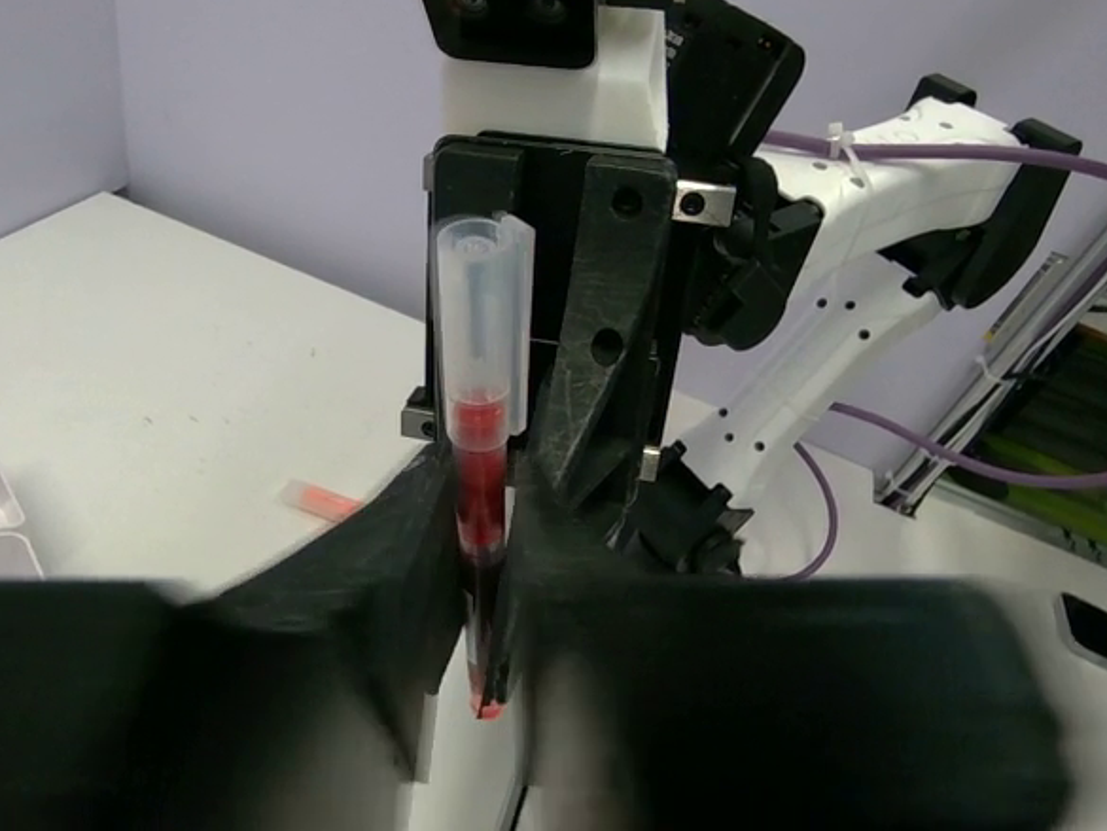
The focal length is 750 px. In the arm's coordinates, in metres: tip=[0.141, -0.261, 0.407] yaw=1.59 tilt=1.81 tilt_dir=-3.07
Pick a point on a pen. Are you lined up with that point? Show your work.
Pen: at (483, 254)
Going straight down, the gripper lands: below the image
Offset right in the image ≈ -0.010 m
Offset up in the image ≈ -0.014 m, ignoring height (the point only appears above the landing spot because of the viewpoint)
Image right, in the arm's axes = (cos(yaw), sin(yaw)) = (cos(1.59), sin(1.59)) = (-0.019, 1.000)
Image up, in the arm's axes = (-sin(yaw), cos(yaw)) = (-1.000, -0.019)
Move = offset right × image right + offset up × image up = -0.010 × (-0.019, 1.000) + (-0.014) × (-1.000, -0.019) = (0.014, -0.010) m
New position = tip + move = (0.141, -0.261) + (0.014, -0.010) = (0.155, -0.271) m
Length of the move = √(0.014² + (-0.010)²) = 0.017 m
Lined up (within 0.02 m)? 0.017 < 0.02, so yes
